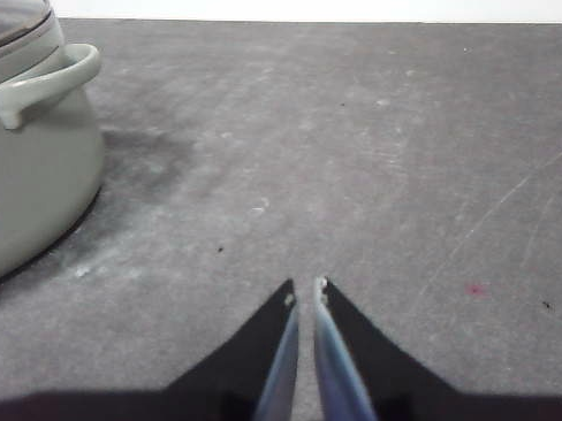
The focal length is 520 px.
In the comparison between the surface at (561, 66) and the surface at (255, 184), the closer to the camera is the surface at (255, 184).
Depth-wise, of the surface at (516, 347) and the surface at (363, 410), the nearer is the surface at (363, 410).
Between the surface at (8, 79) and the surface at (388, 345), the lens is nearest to the surface at (388, 345).
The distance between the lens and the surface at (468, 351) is 0.257 m.
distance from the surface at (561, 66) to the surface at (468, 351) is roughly 0.415 m
